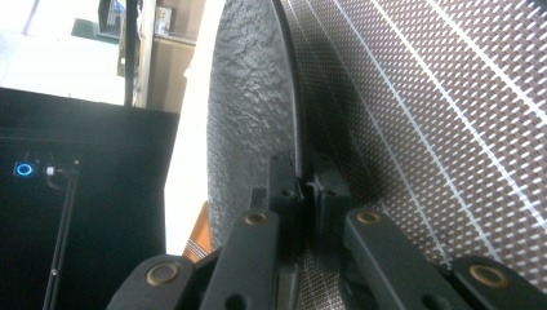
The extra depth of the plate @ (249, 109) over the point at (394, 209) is 3.0 inches.
